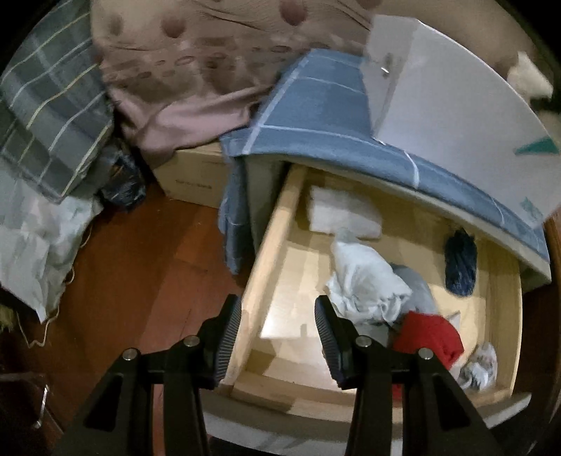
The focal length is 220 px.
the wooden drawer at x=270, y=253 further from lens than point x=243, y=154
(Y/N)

Y.

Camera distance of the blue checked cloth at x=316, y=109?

173 millimeters.

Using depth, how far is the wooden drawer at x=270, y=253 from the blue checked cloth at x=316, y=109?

140 millimeters.

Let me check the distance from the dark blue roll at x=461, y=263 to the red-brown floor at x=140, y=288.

751 millimeters.

